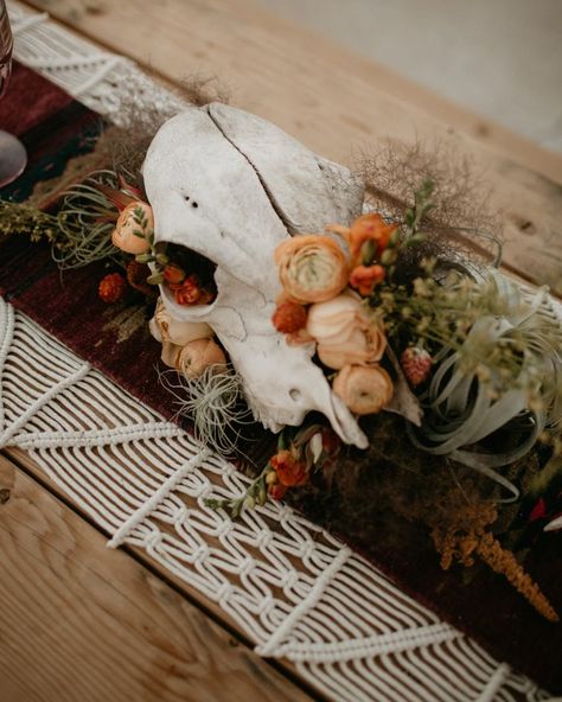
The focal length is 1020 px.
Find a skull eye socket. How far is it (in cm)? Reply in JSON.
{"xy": [189, 275], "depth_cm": 79.9}
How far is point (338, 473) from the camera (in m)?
0.757
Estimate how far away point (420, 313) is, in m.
0.731
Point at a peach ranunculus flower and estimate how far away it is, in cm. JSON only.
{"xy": [345, 332], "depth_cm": 70.5}
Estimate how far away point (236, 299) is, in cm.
77.3
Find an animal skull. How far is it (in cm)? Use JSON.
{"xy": [241, 234], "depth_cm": 75.2}
